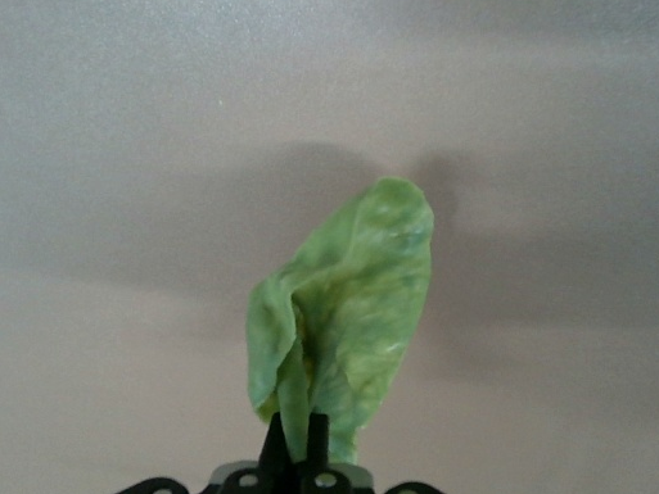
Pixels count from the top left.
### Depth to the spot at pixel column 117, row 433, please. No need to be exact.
About 0.31 metres.

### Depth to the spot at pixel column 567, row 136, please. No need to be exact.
About 0.18 metres.

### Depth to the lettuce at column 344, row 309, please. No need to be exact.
About 0.15 metres.

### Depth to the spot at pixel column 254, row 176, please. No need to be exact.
About 0.21 metres.

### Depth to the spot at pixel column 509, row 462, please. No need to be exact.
About 0.26 metres.

